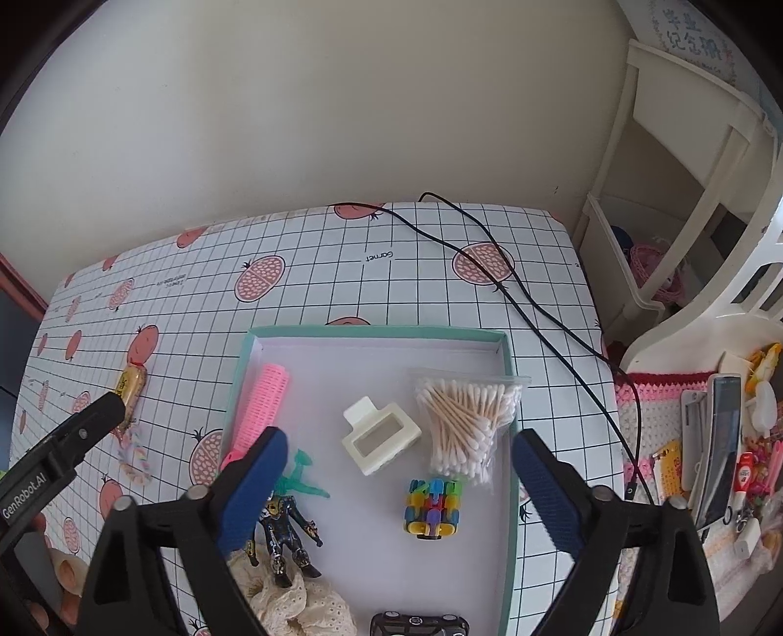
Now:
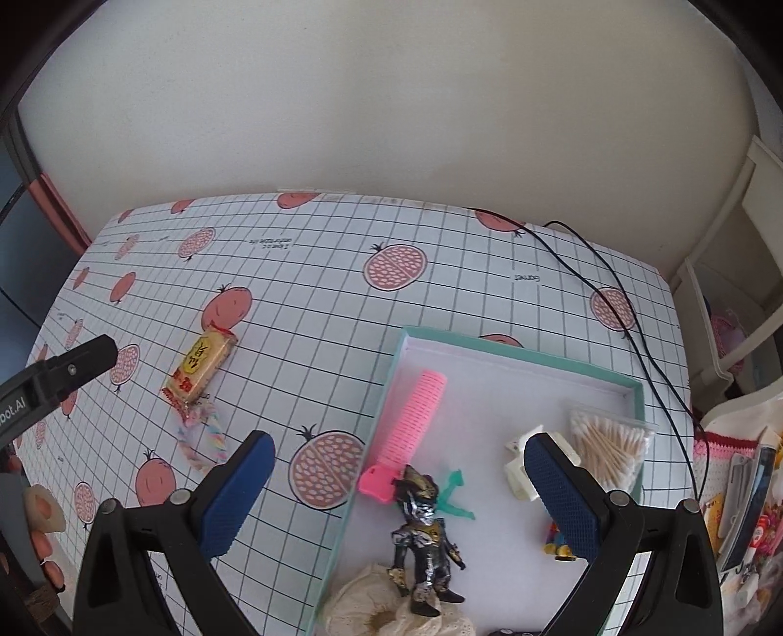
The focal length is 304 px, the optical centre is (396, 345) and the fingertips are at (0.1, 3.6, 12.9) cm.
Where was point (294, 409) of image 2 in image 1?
[188, 417]
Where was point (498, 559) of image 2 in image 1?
[356, 535]
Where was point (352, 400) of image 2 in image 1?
[224, 401]
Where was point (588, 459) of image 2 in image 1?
[433, 427]
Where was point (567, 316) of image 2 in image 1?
[422, 283]
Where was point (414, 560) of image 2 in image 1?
[264, 534]
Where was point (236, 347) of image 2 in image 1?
[149, 376]
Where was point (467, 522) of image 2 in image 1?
[321, 500]
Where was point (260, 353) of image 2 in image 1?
[165, 377]
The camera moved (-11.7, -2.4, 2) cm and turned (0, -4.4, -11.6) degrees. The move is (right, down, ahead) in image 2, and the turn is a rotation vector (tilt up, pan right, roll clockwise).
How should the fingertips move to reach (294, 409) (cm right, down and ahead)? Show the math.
Match in image 1: (188, 417)
Lens distortion: too large to triangulate
Depth ≈ 24.2 cm
Right of the camera ≈ -8.6 cm
Down from the camera ≈ 5.4 cm
From the fingertips = (right, down, depth) − fingertips = (-8.6, 5.4, 24.2) − (0.1, 3.6, 12.9) = (-8.7, 1.8, 11.3) cm
Between the fingers? no
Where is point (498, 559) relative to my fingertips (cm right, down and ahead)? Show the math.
Match in image 1: (356, 535)
Lens distortion: too large to triangulate
Depth ≈ 17.7 cm
Right of the camera ≈ 7.7 cm
Down from the camera ≈ 16.1 cm
From the fingertips = (right, down, depth) − fingertips = (7.7, 16.1, 17.7) − (0.1, 3.6, 12.9) = (7.6, 12.5, 4.8) cm
Between the fingers? no
